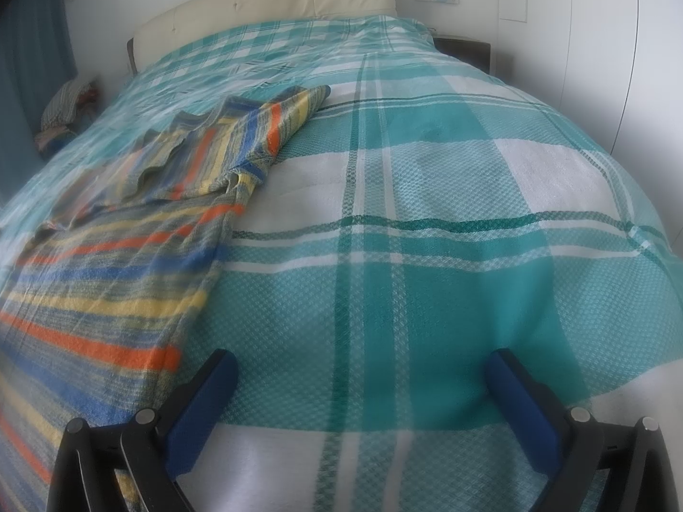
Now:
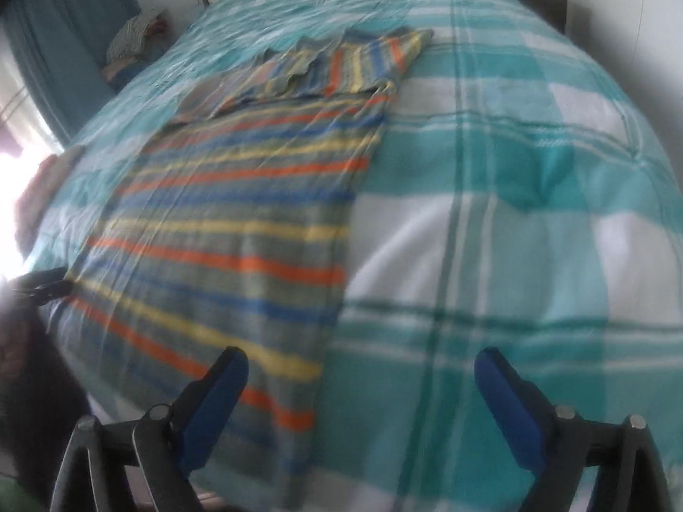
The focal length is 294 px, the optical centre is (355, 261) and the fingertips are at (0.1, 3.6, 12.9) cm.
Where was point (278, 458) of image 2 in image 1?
out of view
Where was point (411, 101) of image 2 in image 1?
[279, 199]
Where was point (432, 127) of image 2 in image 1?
[299, 261]
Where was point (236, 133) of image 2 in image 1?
[74, 261]
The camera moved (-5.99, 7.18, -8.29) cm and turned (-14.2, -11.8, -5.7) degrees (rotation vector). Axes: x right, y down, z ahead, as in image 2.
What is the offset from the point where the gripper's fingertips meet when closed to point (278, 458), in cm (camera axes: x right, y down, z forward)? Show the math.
Match in image 1: out of view, so can't triangulate
Depth by eye ≈ 12.3 cm
Right of the camera ≈ -3.9 cm
Down from the camera ≈ 10.1 cm
From the fingertips = (right, down, depth) - fingertips = (-3.9, 10.1, 12.3) - (0.1, 3.6, 12.9) = (-4.0, 6.5, -0.6) cm
Between the fingers? no
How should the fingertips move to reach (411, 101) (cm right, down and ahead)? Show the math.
Match in image 1: (279, 199)
Lens distortion: too large to triangulate
Depth by eye ≈ 23.8 cm
Right of the camera ≈ 5.1 cm
Down from the camera ≈ -14.8 cm
From the fingertips = (right, down, depth) - fingertips = (5.1, -14.8, 23.8) - (0.1, 3.6, 12.9) = (5.0, -18.4, 10.9) cm
Between the fingers? no
